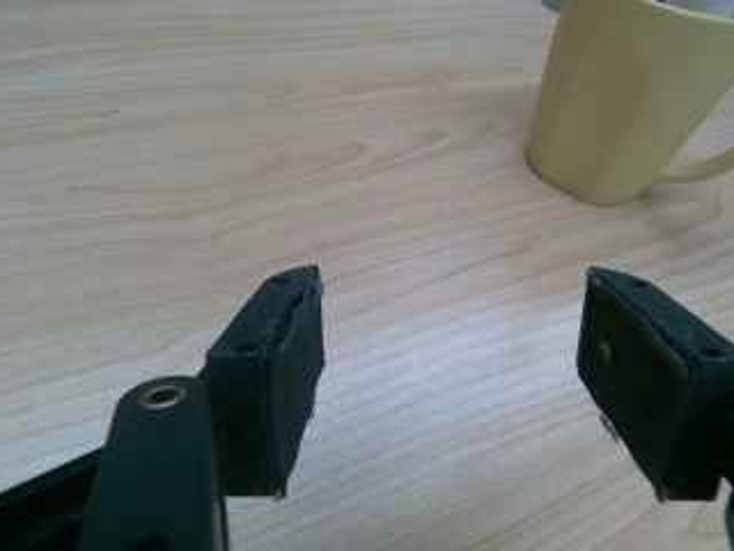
Could you check which is nearer to the camera, the surface at (44, 283) or the surface at (86, 421)?
The surface at (86, 421).
In this image, is the surface at (72, 141) over 10 centimeters away from the camera? Yes or no?
Yes.
is the surface at (285, 444) behind the surface at (338, 44) depth-wise
Yes or no?
No.
